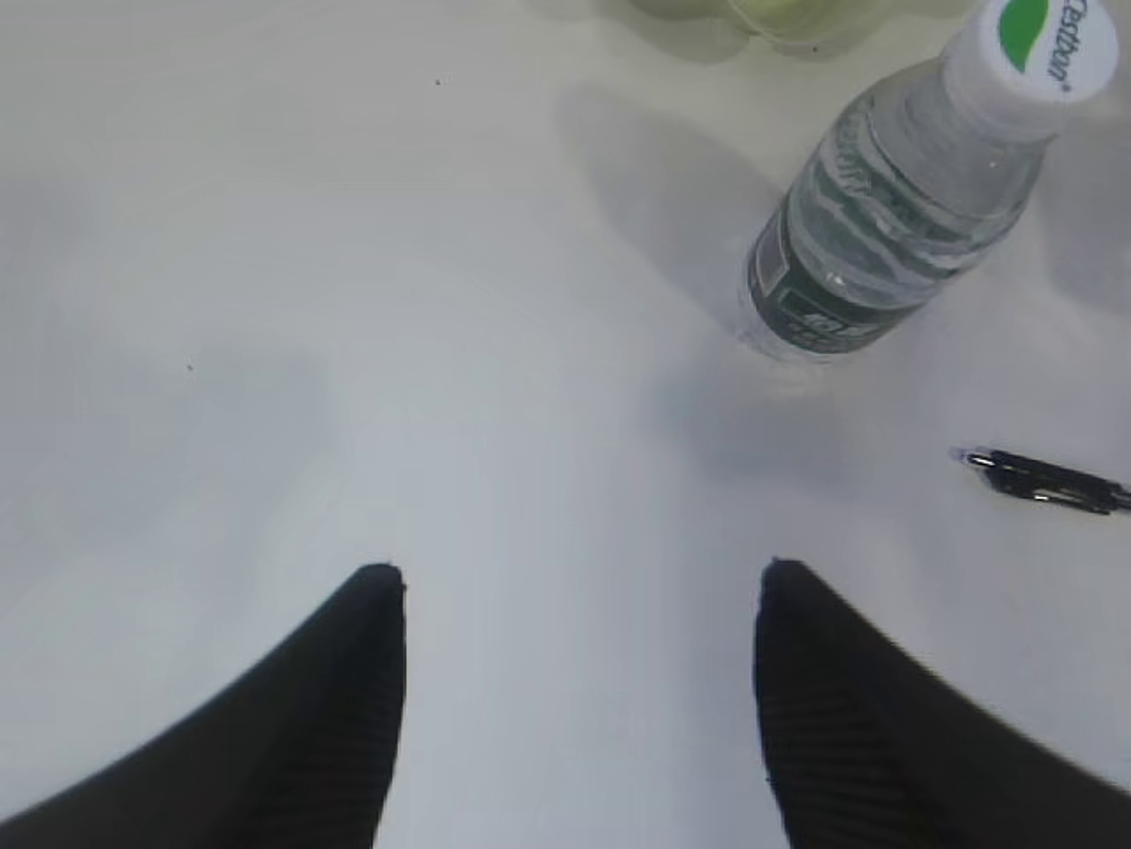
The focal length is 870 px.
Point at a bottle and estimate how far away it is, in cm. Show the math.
Pixel: (921, 177)
Opposite edges: (854, 101), (995, 243)
Span in the image = √((995 - 854)² + (243 - 101)²) = 200 px
Actual span ≈ 5.5 cm
Distance from the camera = focal length × actual span / span in the image = 870 × 5.5 / 200 = 23.9 cm
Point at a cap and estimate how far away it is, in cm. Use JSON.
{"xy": [1027, 61], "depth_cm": 18.8}
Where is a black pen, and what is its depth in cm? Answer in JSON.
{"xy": [1027, 478], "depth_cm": 34.2}
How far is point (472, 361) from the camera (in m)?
0.349
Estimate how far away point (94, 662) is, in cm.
31.6
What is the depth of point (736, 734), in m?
0.321
